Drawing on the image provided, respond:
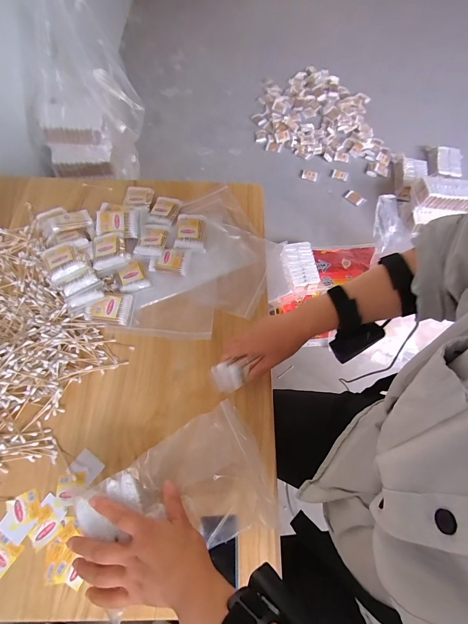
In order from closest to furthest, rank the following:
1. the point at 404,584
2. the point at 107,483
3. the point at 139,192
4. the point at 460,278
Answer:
the point at 404,584, the point at 460,278, the point at 107,483, the point at 139,192

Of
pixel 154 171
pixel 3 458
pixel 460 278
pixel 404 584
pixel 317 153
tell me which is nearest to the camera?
pixel 404 584

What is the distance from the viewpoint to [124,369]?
0.459 meters

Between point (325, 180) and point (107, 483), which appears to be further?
point (325, 180)

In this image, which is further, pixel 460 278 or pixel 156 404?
pixel 156 404

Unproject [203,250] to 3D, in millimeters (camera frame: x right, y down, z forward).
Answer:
(-58, -115, 563)

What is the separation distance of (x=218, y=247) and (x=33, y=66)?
3.374 ft

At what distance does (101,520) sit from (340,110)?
2280mm

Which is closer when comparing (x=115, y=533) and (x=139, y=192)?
(x=115, y=533)

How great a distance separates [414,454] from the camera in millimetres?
165

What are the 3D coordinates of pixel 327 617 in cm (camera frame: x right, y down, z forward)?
(12.5, 40.7, 31.4)

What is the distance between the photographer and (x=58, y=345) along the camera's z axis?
45.8 cm

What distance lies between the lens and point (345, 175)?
154.1 cm

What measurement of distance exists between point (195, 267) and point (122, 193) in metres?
0.289

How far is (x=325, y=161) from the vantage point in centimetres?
160.4

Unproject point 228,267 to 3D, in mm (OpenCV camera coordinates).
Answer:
(-10, -80, 559)

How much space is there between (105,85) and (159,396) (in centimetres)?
127.2

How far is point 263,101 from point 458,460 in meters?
2.216

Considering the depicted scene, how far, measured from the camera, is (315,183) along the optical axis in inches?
59.76

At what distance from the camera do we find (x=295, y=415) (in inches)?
18.33

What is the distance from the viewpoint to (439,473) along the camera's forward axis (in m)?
0.148

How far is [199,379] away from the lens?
44.0 centimetres

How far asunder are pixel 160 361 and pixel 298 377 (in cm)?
69.9
